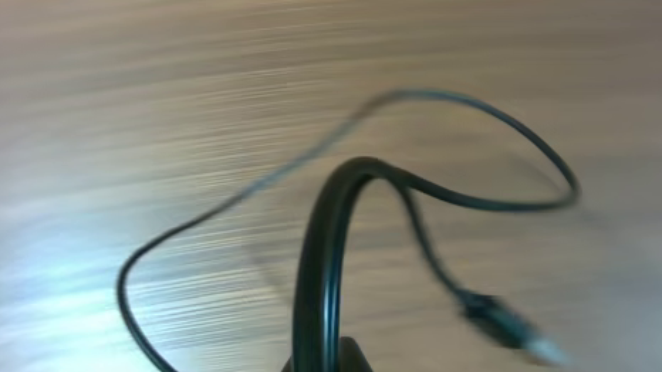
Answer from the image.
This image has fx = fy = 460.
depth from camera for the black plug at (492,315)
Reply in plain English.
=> The camera sees the black plug at (492,315) at a depth of 27.6cm.
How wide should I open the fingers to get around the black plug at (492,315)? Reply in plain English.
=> To grasp the black plug at (492,315), the gripper must open about 2.1cm.
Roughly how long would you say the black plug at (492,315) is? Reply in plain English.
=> Lengthwise, the black plug at (492,315) comes in at around 6.8cm.
